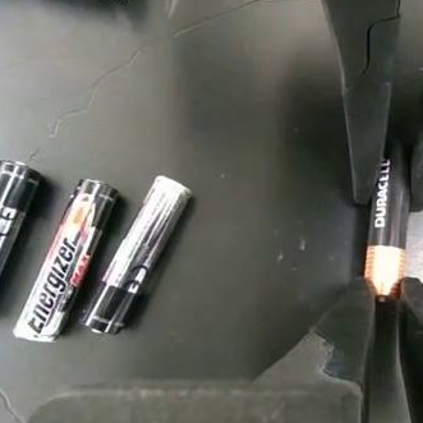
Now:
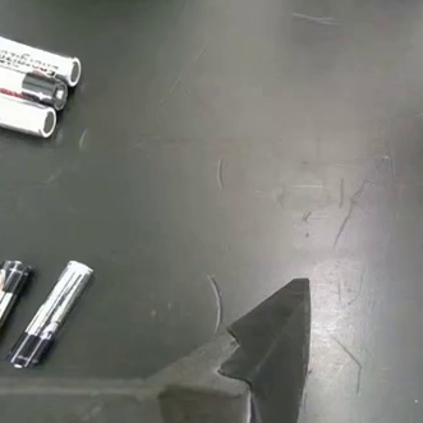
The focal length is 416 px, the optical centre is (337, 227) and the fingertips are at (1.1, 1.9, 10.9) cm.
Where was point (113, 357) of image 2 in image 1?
[225, 321]
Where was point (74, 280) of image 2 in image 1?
[165, 205]
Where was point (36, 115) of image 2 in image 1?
out of view
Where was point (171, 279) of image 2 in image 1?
[302, 204]
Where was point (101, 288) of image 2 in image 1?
[205, 216]
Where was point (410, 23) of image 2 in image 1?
out of view
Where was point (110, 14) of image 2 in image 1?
out of view
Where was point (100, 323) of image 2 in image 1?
[206, 271]
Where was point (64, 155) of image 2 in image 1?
[148, 27]
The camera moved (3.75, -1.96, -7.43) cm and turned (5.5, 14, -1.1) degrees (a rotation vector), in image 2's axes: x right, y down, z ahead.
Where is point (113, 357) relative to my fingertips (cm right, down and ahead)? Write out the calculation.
Same point in image 1: (225, 321)
Lens distortion: small, but the parallax is too slight for a reliable depth
Estimated depth ~ 17.7 cm
Right of the camera = (x - centre x) * depth / focal length = (113 - 337) * 17.7 / 416 = -9.5 cm
Down from the camera = (y - centre y) * depth / focal length = (357 - 227) * 17.7 / 416 = 5.5 cm
Offset = (right, down, depth) - fingertips = (-9.5, 5.5, 17.7) - (1.1, 1.9, 10.9) = (-10.6, 3.6, 6.8) cm
If I closed now, would that point be between the fingertips? no
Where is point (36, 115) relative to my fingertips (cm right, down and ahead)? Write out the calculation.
Same point in image 1: out of view, so can't triangulate
Estimated depth ~ 18.3 cm
Right of the camera ~ -13.4 cm
Down from the camera ~ -5.0 cm
Offset = (right, down, depth) - fingertips = (-13.4, -5.0, 18.3) - (1.1, 1.9, 10.9) = (-14.5, -6.9, 7.4) cm
If I closed now, would that point be between the fingertips? no
